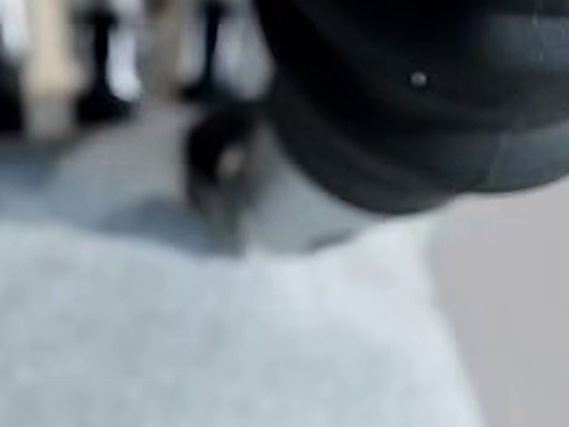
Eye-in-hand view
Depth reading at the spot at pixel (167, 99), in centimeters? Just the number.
12

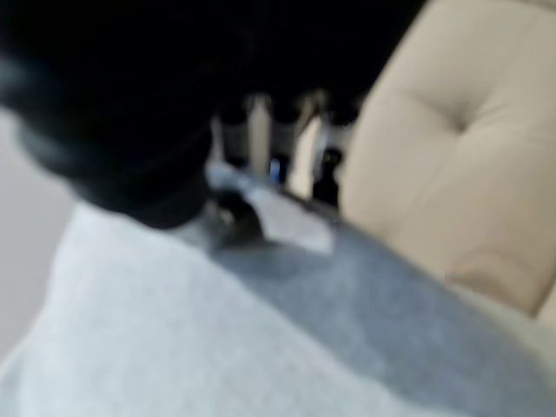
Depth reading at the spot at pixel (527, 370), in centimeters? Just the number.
9

